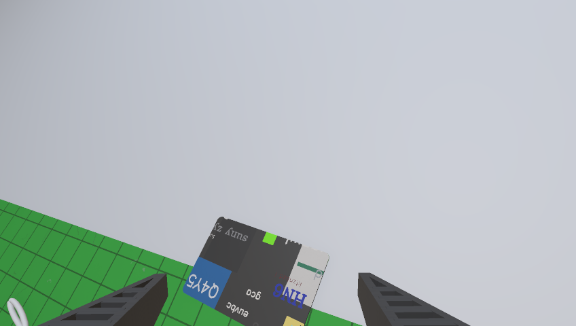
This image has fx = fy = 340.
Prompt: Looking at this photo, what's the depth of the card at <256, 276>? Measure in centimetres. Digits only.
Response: 20.8

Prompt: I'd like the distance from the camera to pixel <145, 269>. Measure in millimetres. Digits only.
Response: 244

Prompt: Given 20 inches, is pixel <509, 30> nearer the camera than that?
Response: Yes

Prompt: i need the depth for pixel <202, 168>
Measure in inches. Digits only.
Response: 10.8

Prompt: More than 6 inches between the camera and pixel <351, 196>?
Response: Yes

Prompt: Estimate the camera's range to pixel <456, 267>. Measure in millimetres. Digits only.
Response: 171

